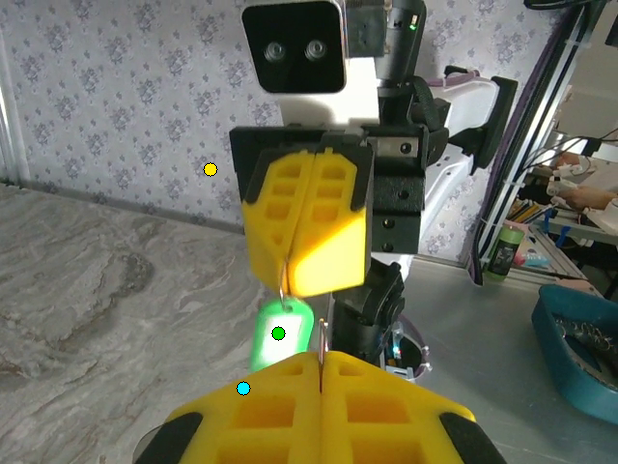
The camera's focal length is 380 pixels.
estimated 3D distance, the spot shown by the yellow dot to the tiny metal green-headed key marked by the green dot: 711 mm
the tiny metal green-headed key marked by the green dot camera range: 136 mm
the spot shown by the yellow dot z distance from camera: 797 mm
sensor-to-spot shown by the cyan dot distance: 73 mm
